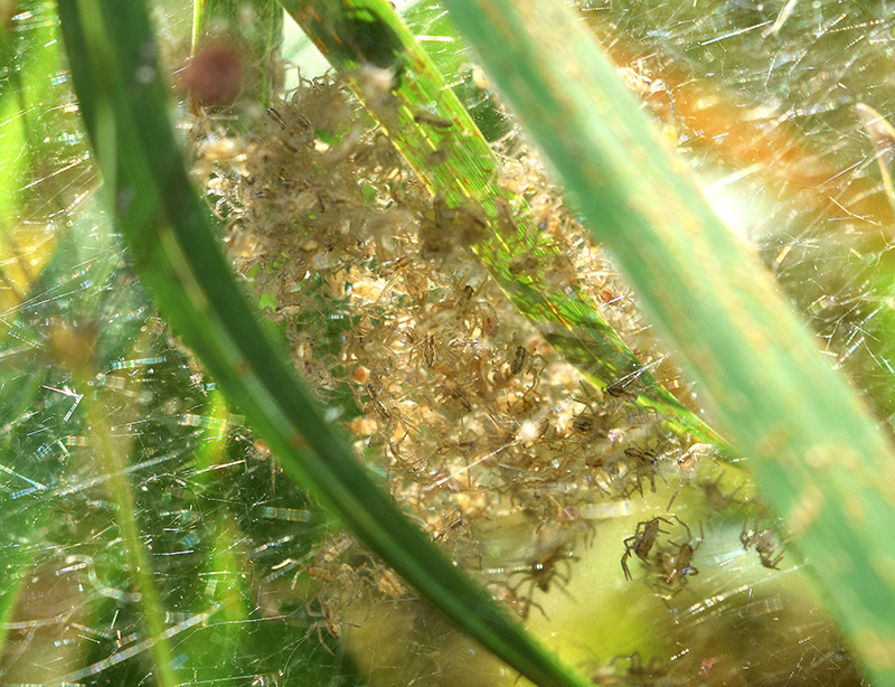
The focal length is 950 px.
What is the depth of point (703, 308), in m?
0.022
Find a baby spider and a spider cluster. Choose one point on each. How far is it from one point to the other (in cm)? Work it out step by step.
Baby spider: pixel (677, 563), depth ≈ 4.4 cm
Spider cluster: pixel (432, 346), depth ≈ 4.2 cm
Difference across the image ≈ 1.5 cm
Depth difference = 4.4 − 4.2 = 0.2 cm
Straight-line distance = √(difference across the image² + depth difference²) = √(1.5² + 0.2²) = 1.5 cm
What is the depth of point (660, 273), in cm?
2.2
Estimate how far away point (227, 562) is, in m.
0.046
